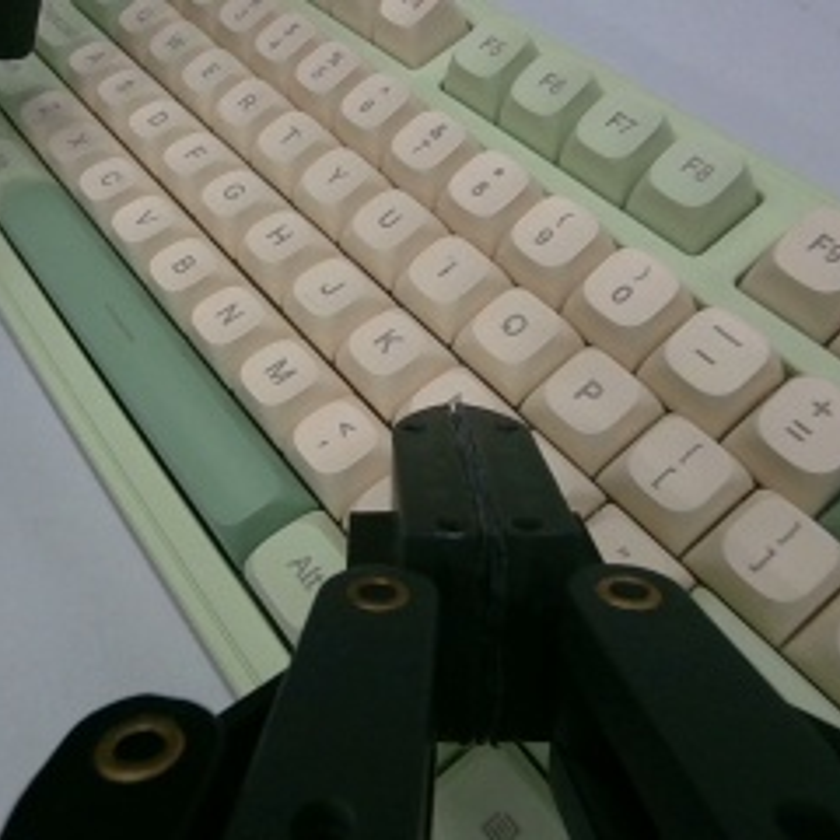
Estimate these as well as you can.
Q: Does the green space bar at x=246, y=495 come in wider than 39 mm?
A) No
B) Yes
A: A
Q: Which horizontal direction should the green space bar be moved so that it is in the centre of the image, not off to one side?
A) right
B) left
A: A
Q: Which direction on screen, down or up, brings the green space bar to the keyboard at x=330, y=215?
A) down
B) up
A: B
